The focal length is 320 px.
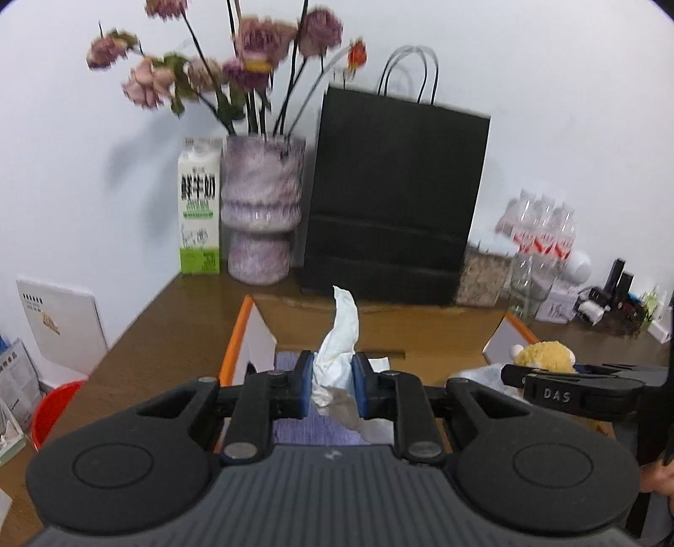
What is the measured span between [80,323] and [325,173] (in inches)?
32.70

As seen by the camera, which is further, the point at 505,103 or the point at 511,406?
the point at 505,103

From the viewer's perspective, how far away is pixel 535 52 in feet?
1.36

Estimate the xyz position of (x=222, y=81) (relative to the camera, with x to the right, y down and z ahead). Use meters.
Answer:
(-0.167, -0.299, 0.382)

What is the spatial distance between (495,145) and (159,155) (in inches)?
26.27

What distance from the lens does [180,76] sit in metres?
0.35

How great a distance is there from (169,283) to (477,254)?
0.52 metres

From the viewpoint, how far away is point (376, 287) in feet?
1.69

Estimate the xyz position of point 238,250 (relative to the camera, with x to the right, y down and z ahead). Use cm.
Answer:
(-15.8, -5.1, 50.3)

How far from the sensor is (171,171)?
54.5 cm

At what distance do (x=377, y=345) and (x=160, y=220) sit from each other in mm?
514

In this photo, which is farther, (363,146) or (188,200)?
(188,200)

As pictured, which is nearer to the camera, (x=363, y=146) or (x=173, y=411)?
(x=173, y=411)

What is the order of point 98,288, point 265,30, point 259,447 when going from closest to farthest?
point 259,447
point 265,30
point 98,288

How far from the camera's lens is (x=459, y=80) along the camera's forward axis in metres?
0.46

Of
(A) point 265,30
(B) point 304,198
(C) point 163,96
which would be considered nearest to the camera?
(A) point 265,30

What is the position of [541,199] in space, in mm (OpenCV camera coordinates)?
(434, -171, 537)

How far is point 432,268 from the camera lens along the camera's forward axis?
50.2 centimetres

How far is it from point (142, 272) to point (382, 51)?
2.260ft

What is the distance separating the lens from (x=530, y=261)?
51.3cm

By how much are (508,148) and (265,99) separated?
1.516ft

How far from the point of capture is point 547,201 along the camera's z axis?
1.744ft

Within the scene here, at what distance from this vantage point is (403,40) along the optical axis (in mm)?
434
